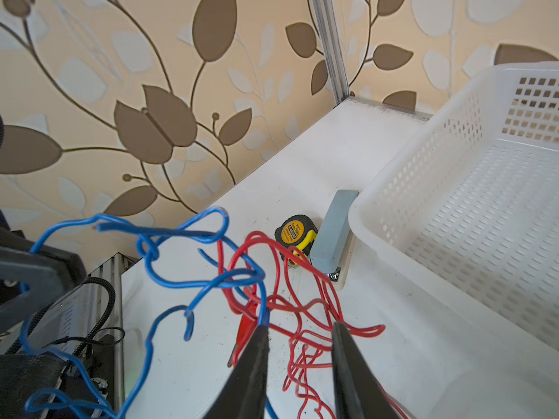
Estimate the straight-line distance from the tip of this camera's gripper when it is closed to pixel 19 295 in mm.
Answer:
140

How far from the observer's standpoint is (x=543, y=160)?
0.307 meters

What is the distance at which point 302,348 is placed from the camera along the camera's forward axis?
30.4 centimetres

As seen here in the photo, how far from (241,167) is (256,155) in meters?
0.053

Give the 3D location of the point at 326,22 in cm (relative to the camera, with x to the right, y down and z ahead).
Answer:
(11.9, -43.9, 57.0)

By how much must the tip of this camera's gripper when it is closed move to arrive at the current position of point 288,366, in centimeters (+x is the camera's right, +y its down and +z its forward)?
(0.6, 13.5, 20.2)

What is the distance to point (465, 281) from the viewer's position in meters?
0.265

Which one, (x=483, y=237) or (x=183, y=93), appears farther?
(x=183, y=93)

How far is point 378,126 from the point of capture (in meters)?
0.515

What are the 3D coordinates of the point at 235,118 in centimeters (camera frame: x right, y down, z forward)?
(-10.6, -21.6, 59.8)

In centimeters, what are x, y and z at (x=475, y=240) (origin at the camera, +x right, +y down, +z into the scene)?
(25.5, 3.8, 28.6)

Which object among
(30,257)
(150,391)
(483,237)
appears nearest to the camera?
(30,257)

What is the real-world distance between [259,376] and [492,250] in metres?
0.333

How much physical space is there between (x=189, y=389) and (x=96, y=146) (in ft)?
1.471

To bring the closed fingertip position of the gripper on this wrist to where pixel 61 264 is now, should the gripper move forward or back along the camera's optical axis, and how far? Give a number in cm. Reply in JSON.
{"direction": "forward", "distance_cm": 3.3}

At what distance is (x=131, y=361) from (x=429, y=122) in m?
0.570

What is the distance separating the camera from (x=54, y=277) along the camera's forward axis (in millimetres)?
127

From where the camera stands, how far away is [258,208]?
0.512 m

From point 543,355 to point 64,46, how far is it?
2.231 ft

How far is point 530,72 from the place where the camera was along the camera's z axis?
0.955ft

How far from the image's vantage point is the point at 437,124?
30.0 cm

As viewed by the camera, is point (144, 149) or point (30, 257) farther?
point (144, 149)

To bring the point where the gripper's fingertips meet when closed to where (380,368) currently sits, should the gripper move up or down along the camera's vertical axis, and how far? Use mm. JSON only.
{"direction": "down", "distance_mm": 118}

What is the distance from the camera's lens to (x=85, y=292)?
1.839 ft

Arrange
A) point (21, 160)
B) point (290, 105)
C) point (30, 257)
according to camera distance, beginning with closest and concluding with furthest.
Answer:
point (30, 257), point (21, 160), point (290, 105)

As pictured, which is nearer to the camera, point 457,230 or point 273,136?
point 457,230

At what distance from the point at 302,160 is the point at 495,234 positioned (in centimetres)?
37.9
